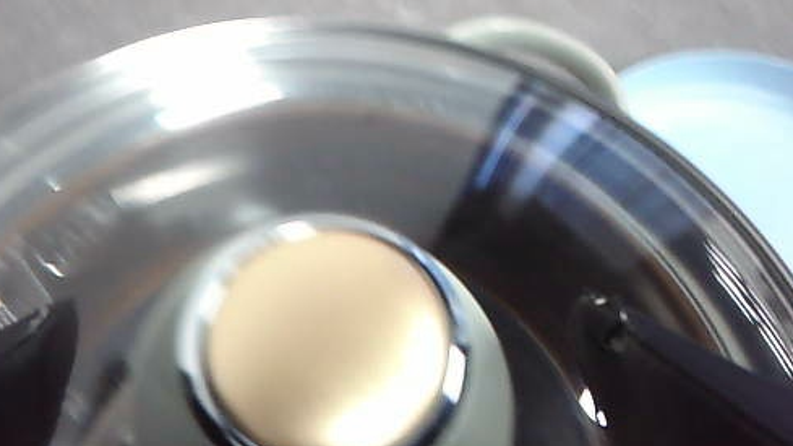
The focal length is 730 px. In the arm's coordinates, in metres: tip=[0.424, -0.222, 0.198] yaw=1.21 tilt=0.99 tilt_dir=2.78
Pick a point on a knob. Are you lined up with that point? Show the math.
Knob: pixel (325, 347)
Going straight down, the gripper lands at: (327, 318)
Error right in the picture ≈ -0.001 m
Error up in the picture ≈ -0.010 m
Picture right, in the arm's axes = (cos(yaw), sin(yaw)) = (cos(1.21), sin(1.21)) = (0.353, 0.936)
Picture up, in the arm's axes = (-sin(yaw), cos(yaw)) = (-0.936, 0.353)
Move = error right × picture right + error up × picture up = -0.001 × (0.353, 0.936) + (-0.010) × (-0.936, 0.353) = (0.009, -0.004) m
Target = tip + move = (0.424, -0.222) + (0.009, -0.004) = (0.433, -0.226) m
Length of the move = √(0.009² + (-0.004)²) = 0.010 m
Lined up (within 0.02 m)? 0.010 < 0.02, so yes
